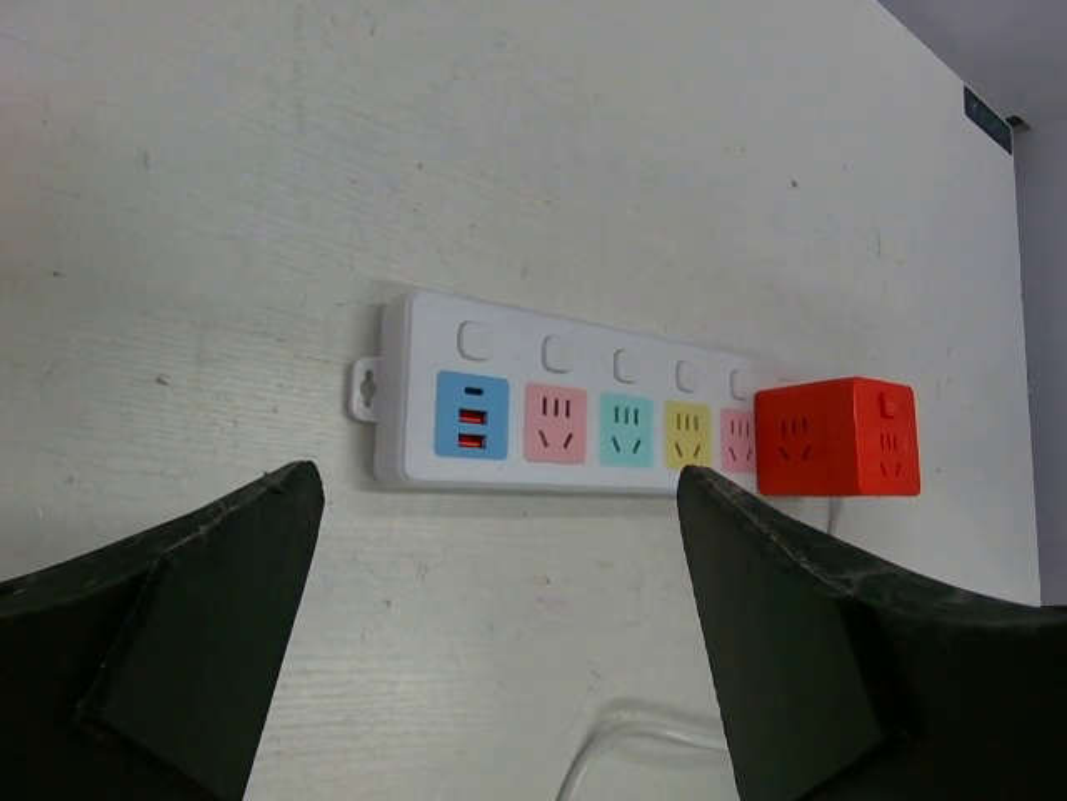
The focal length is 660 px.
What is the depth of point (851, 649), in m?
0.071
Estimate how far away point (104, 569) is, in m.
0.085
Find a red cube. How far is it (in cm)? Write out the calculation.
Pixel: (836, 438)
Endpoints: (757, 439), (917, 435)
Apparent size = sqrt((917 - 757)^2 + (439 - 435)^2) = 160 px
Real size: about 8.1 cm
Depth = focal length * real size / apparent size = 660 * 8.1 / 160 = 33.4 cm
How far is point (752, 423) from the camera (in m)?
0.363
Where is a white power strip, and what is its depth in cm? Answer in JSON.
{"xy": [494, 396], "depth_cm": 27.3}
